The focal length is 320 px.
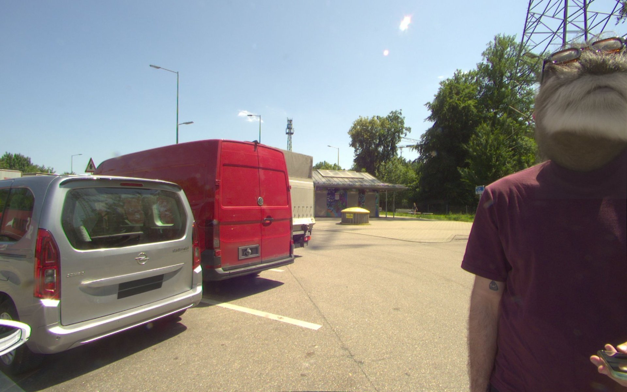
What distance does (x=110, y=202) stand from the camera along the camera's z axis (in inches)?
125

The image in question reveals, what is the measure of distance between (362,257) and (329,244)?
3118mm

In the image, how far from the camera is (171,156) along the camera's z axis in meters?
5.66

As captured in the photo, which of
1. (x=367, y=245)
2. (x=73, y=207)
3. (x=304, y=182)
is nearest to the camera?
(x=73, y=207)

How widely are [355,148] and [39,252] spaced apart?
222 feet

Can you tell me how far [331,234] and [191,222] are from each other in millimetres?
12748

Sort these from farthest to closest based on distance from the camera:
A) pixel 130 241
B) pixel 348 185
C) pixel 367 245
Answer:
pixel 348 185 → pixel 367 245 → pixel 130 241

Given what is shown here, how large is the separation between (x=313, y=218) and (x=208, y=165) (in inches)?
194

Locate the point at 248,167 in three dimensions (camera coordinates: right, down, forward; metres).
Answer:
(-1.10, -0.56, 5.37)

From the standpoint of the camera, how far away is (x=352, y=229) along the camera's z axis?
18.5 metres

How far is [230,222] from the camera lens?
197 inches

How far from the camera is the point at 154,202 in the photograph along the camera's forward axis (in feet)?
12.5

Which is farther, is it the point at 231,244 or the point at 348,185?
the point at 348,185

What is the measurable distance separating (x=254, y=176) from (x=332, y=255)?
4808mm

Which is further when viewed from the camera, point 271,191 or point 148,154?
point 148,154

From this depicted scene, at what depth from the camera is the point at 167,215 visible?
12.1 feet

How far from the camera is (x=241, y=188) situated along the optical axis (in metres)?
5.23

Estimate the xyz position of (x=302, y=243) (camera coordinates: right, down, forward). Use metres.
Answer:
(-0.32, 1.14, 9.28)

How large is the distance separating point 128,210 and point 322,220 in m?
21.0

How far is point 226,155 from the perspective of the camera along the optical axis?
508cm

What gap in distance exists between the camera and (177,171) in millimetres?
5475

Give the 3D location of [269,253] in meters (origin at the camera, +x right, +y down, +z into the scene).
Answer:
(-0.78, 0.88, 5.66)
